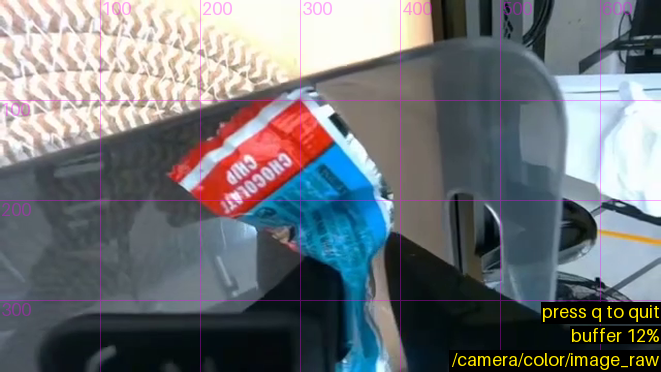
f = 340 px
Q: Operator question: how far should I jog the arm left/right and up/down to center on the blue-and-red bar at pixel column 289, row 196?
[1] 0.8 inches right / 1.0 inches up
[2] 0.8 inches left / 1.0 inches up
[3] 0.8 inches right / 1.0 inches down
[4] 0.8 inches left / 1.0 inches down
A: 2
